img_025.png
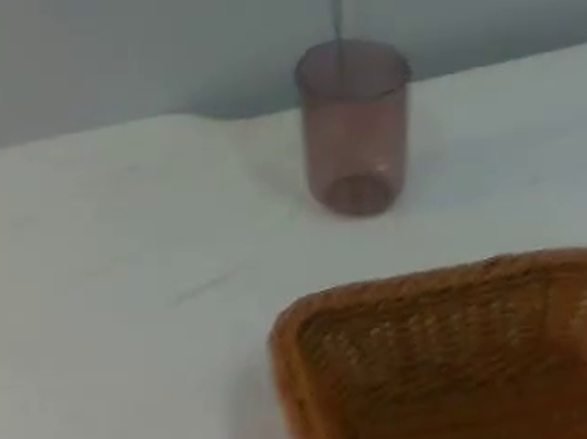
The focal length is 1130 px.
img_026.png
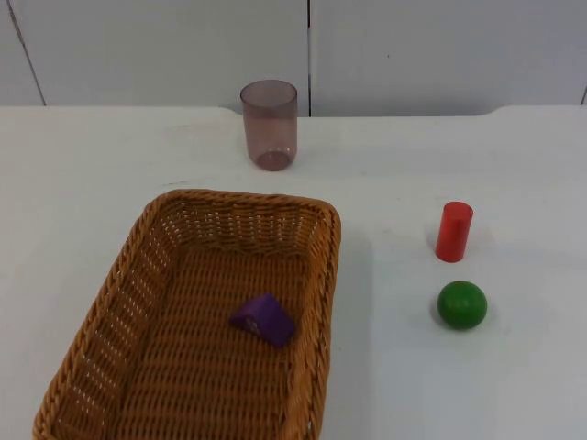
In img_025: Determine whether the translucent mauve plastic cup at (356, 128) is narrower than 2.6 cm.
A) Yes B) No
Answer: B)
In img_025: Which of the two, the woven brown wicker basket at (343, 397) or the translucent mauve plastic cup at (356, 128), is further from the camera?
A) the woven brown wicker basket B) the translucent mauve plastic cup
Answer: B)
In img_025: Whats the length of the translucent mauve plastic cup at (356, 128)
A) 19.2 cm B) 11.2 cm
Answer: B)
